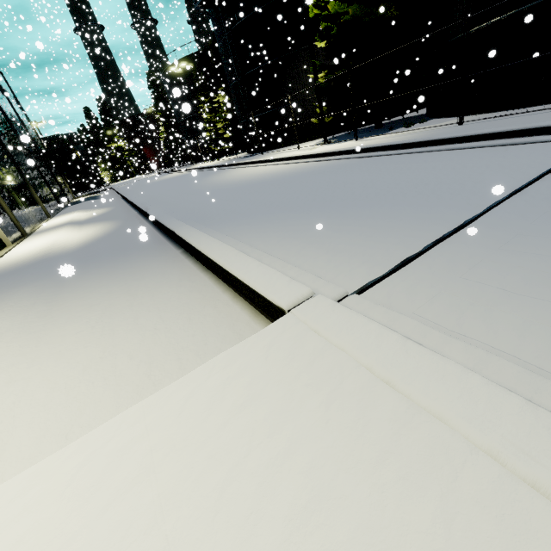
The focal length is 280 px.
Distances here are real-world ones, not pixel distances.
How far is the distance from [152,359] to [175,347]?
0.84 ft

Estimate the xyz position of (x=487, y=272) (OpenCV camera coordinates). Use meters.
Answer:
(1.98, -0.03, 2.56)

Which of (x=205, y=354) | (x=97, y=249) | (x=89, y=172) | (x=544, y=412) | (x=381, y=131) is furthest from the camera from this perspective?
(x=89, y=172)

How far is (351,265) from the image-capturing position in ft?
10.9

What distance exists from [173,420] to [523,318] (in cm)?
251

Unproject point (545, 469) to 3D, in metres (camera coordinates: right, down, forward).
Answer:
(1.01, 0.73, 1.03)

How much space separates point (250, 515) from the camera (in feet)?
3.80

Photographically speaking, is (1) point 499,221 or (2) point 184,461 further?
(1) point 499,221

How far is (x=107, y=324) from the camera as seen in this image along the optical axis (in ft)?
13.1

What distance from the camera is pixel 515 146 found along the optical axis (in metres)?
6.16

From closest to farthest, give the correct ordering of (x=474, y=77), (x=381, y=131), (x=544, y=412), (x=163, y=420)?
(x=544, y=412) < (x=163, y=420) < (x=474, y=77) < (x=381, y=131)

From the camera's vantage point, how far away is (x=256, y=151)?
26688 mm

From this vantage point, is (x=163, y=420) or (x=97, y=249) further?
(x=97, y=249)

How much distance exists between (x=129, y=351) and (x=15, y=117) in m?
38.6

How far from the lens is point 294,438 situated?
1.40 meters

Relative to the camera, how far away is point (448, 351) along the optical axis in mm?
1825

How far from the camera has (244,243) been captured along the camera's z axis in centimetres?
497

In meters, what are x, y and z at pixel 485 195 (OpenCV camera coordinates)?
(3.15, -1.19, 4.12)

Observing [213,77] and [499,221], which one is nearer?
[499,221]

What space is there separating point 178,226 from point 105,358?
3.61m

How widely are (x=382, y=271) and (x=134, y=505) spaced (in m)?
2.78

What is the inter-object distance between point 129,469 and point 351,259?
114 inches

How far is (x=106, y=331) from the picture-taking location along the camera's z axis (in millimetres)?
3838
